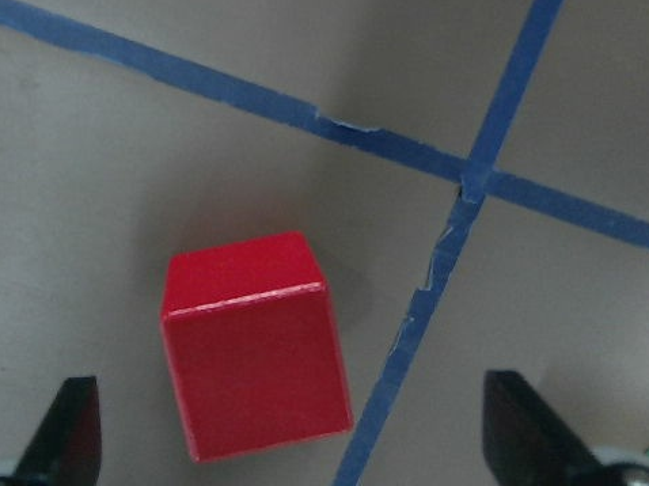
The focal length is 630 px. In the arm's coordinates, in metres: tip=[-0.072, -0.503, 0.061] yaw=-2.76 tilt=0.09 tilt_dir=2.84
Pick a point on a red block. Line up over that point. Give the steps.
Red block: at (247, 312)
Spot straight below the gripper: (276, 352)
Error right in the picture ≈ -0.007 m
Error up in the picture ≈ 0.012 m
Picture right, in the arm's axes = (cos(yaw), sin(yaw)) = (cos(-2.76), sin(-2.76)) = (-0.928, -0.372)
Picture up, in the arm's axes = (-sin(yaw), cos(yaw)) = (0.372, -0.928)
Move = error right × picture right + error up × picture up = -0.007 × (-0.928, -0.372) + 0.012 × (0.372, -0.928) = (0.011, -0.009) m
New position = tip + move = (-0.072, -0.503) + (0.011, -0.009) = (-0.061, -0.512) m
Distance to move = √(0.011² + (-0.009)²) = 0.014 m
Lined up before moving (within 0.02 m)? 0.014 < 0.02, so yes
